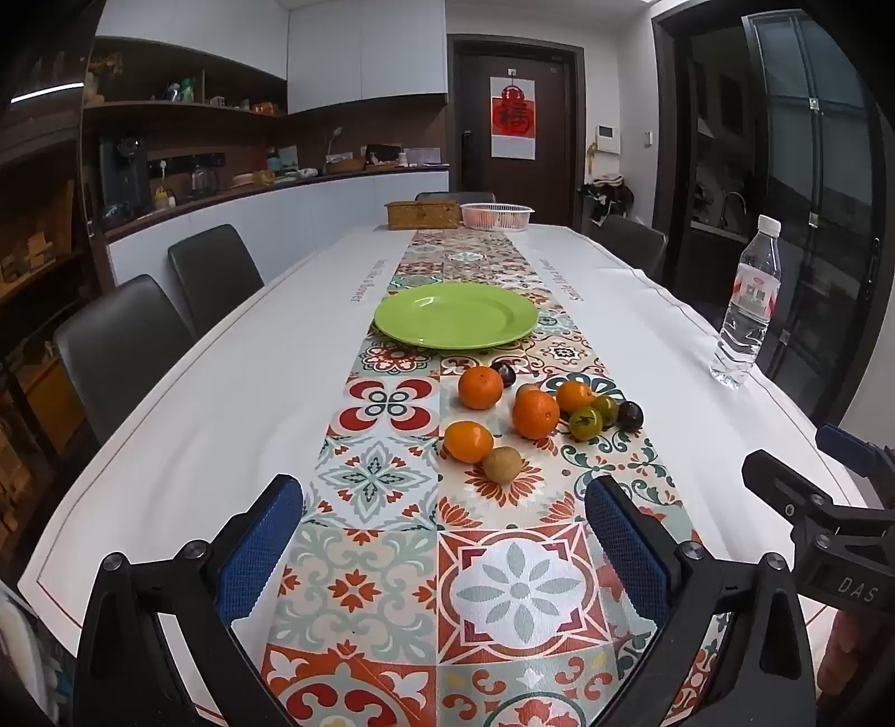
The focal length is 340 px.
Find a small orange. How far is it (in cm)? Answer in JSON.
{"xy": [467, 440], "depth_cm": 25.2}
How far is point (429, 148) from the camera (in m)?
1.928
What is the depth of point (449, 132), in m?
1.885
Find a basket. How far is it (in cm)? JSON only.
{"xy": [483, 215], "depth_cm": 109.4}
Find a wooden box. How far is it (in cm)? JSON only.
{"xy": [405, 215], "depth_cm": 111.9}
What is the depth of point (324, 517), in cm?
22.0
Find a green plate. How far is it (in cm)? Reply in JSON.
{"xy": [455, 316], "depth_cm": 47.9}
